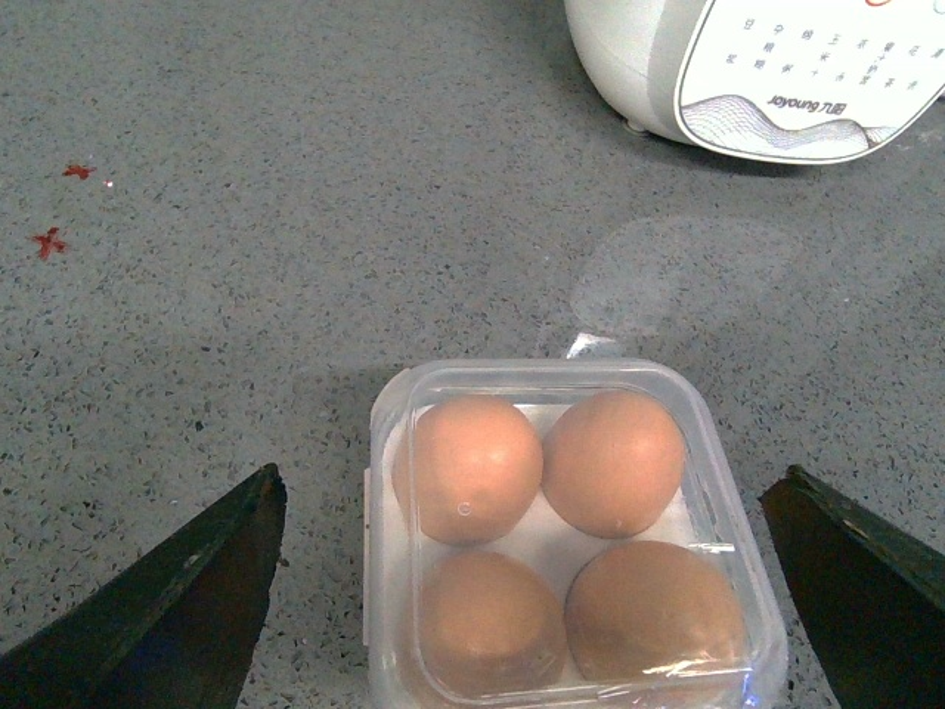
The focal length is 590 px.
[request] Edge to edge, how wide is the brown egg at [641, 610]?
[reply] roughly 4.2 centimetres
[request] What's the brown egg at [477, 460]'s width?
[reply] I'd put it at 3.4 centimetres.
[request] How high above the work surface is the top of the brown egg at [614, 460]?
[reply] Its top is 6.2 centimetres up.
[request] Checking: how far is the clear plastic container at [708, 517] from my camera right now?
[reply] I'd say 15.9 centimetres.
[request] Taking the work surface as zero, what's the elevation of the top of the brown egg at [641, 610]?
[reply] It reaches 6.1 centimetres.
